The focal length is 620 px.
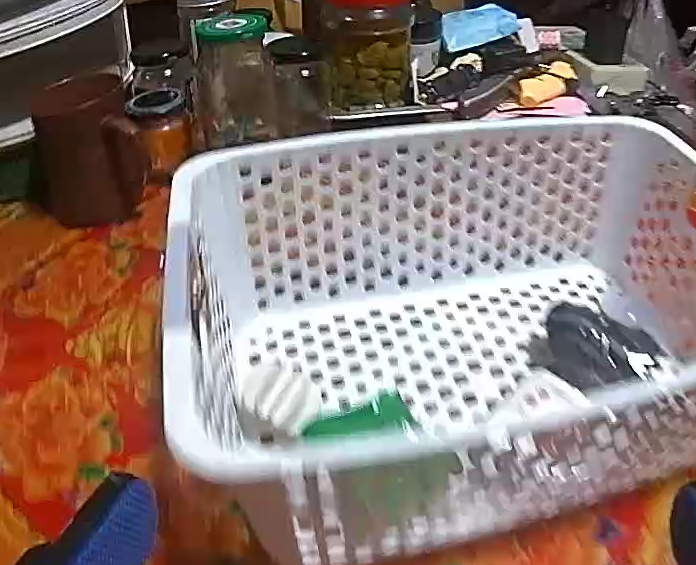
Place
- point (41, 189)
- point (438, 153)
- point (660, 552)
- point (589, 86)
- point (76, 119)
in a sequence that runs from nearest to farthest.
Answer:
point (660, 552), point (438, 153), point (76, 119), point (41, 189), point (589, 86)

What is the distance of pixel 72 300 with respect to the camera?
42.8 centimetres

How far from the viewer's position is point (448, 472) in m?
0.201

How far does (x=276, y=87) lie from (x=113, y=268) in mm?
201

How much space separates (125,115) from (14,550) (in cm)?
34.6

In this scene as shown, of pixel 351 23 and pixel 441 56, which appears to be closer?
pixel 351 23

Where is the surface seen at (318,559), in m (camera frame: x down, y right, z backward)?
(0.117, -0.014, -0.244)

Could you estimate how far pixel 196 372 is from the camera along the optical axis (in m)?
0.217

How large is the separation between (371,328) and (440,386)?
6.2cm

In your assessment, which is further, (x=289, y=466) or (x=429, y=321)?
(x=429, y=321)

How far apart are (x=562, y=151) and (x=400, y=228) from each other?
0.378 feet

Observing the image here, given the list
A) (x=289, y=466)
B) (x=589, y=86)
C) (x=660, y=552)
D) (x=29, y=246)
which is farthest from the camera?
(x=589, y=86)

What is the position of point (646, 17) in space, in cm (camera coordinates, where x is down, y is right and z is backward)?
(-41.7, 45.1, -81.2)

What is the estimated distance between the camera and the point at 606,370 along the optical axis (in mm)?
312

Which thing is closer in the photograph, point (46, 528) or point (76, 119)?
point (46, 528)

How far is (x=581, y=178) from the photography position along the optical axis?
38.3 cm

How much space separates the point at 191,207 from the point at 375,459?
0.172m

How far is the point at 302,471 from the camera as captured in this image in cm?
17.9

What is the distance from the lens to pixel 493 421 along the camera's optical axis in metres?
0.188

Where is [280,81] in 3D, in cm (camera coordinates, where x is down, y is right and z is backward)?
(-17.3, -6.0, -51.4)

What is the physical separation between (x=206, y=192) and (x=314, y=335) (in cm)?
11.2

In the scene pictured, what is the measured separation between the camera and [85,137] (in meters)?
0.451

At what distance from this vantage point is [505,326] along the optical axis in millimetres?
379
